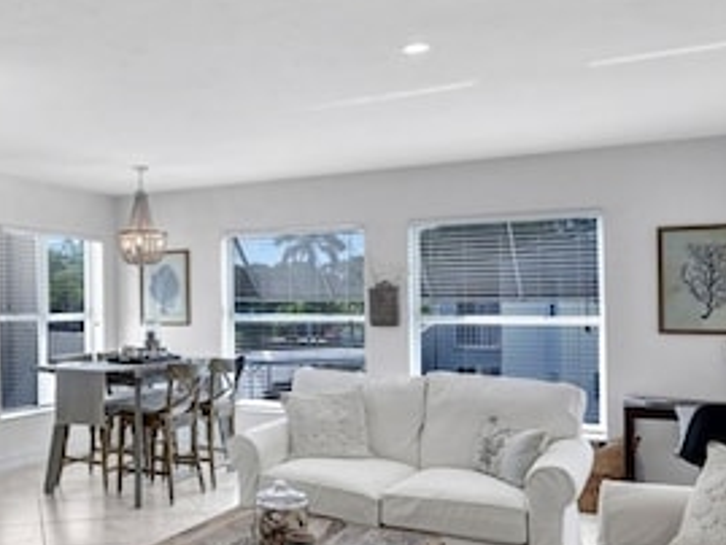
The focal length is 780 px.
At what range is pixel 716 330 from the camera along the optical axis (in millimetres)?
5639

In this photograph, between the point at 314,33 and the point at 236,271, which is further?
the point at 236,271

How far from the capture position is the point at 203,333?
6.95m

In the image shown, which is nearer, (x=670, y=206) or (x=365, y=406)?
(x=365, y=406)

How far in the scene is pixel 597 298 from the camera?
19.7 ft

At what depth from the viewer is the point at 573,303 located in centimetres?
608

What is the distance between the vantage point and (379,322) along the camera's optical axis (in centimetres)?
638

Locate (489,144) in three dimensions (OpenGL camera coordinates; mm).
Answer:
(777, 837, -5568)

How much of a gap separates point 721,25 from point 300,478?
2589 mm

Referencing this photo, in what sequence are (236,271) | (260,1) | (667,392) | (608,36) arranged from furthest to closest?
(236,271) > (667,392) > (608,36) > (260,1)

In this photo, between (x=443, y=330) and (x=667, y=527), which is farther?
(x=443, y=330)

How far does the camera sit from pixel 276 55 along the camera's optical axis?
11.2ft

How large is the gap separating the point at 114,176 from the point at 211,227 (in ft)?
3.71

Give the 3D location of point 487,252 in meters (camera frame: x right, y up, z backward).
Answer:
(0.87, 0.14, -6.29)

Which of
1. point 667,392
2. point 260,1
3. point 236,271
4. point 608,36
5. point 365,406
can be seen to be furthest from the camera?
point 236,271

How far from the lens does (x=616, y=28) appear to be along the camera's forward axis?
3.39 metres

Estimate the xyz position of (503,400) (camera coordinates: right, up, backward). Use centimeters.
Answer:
(68, -67, -424)

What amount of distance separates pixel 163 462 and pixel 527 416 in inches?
107

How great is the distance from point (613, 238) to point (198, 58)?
139 inches

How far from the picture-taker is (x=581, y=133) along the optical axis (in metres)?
5.38

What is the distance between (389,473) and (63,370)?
2.47m

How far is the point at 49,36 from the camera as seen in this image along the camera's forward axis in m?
2.94

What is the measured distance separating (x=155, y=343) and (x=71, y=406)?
120cm
